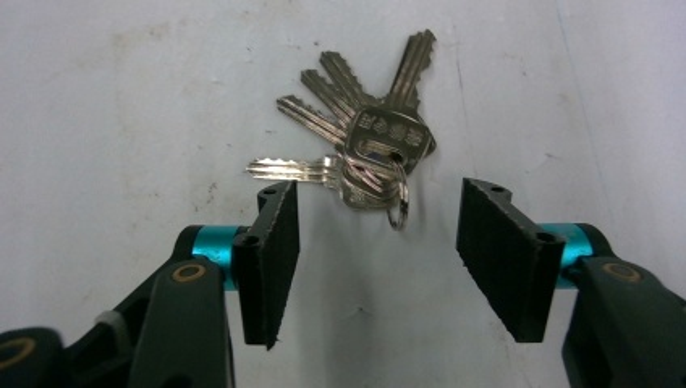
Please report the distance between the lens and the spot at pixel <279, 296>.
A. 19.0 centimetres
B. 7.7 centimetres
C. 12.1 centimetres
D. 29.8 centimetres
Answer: B. 7.7 centimetres
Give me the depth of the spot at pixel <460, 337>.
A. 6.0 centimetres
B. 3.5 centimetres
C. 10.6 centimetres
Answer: C. 10.6 centimetres
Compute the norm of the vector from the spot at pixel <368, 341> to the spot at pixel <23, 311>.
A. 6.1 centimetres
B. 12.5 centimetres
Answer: B. 12.5 centimetres
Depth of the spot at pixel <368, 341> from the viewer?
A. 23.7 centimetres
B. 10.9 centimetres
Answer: B. 10.9 centimetres
